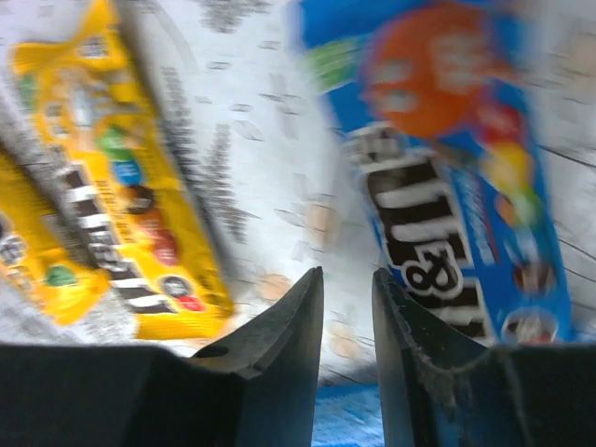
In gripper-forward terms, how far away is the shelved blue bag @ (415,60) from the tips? 1.4 centimeters.
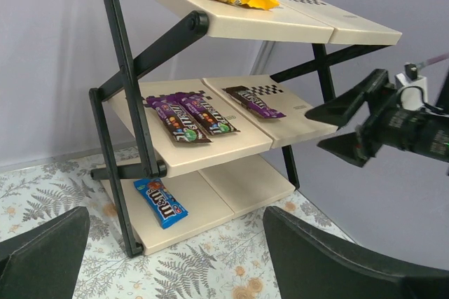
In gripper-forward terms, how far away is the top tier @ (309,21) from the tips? 34.7 centimeters.
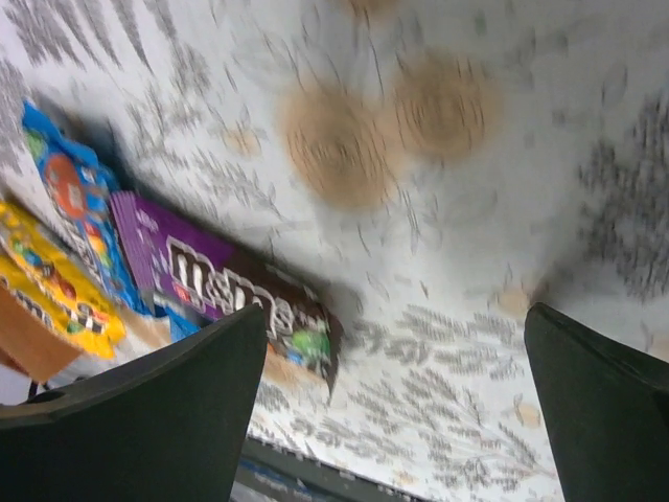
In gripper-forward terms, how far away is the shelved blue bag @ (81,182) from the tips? 7.6 centimeters.
